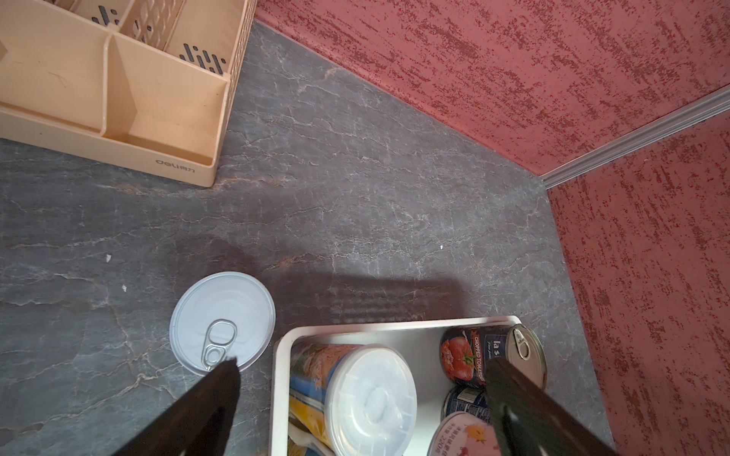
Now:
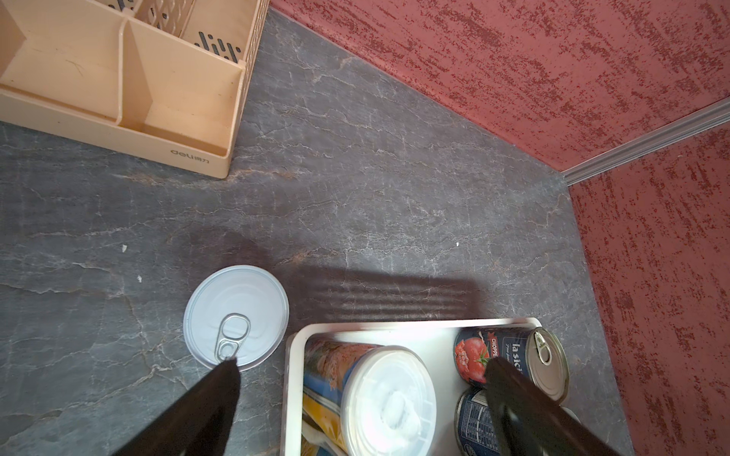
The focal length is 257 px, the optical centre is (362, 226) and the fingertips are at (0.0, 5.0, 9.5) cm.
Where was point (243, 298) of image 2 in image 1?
[230, 304]
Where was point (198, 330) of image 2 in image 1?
[184, 337]
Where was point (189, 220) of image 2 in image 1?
[174, 228]
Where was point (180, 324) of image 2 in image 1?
[166, 332]
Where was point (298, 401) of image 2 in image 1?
[284, 404]
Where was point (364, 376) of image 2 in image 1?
[346, 373]
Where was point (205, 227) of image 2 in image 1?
[190, 235]
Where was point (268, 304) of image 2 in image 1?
[255, 309]
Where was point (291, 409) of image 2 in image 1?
[278, 412]
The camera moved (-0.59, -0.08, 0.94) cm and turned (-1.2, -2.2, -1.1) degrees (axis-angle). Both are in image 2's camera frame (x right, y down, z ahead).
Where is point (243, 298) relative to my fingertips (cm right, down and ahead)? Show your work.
Same point in image 1: (230, 304)
Lens distortion: small
Without the rotation = (230, 304) rotated by (1.2, 2.2, 1.1) degrees = (242, 294)
Disparity in y = 294 - 298 = -4 px, too small to triangulate
Depth: about 20.8 cm
Right of the camera: about -9.6 cm
Down from the camera: about 5.5 cm
Offset = (right, down, depth) - fingertips = (-9.6, 5.5, 20.8) - (0.0, 5.0, 9.5) = (-9.6, 0.5, 11.3) cm
Would the fingertips close on that exact spot? no
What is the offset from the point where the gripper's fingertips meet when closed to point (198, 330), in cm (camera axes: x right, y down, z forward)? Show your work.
Same point in image 1: (184, 337)
Lens distortion: small
Without the rotation = (184, 337) rotated by (1.2, 2.2, 1.1) degrees = (198, 325)
Disparity in y = 325 - 330 = -5 px, too small to triangulate
Depth: about 18.7 cm
Right of the camera: about -12.0 cm
Down from the camera: about 7.2 cm
Offset = (right, down, depth) - fingertips = (-12.0, 7.2, 18.7) - (0.0, 5.0, 9.5) = (-12.0, 2.2, 9.2) cm
Would the fingertips close on that exact spot? no
